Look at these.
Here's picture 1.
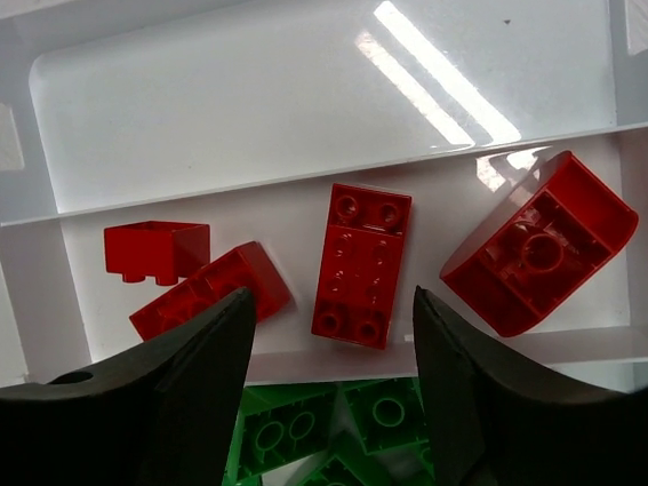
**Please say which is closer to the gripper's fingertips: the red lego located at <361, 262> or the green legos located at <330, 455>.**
the red lego

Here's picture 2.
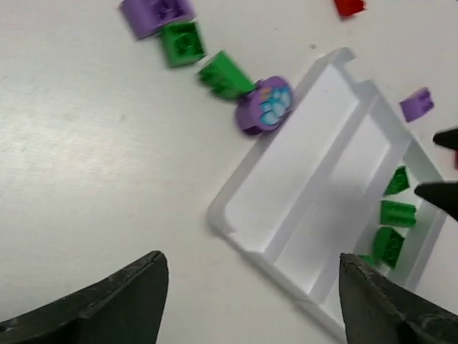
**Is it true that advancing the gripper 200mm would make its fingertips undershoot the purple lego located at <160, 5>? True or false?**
true

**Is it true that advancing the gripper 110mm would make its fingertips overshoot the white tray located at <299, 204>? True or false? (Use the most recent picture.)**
false

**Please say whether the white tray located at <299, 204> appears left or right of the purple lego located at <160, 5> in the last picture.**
right

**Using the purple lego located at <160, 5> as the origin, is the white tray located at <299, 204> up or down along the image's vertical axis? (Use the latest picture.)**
down

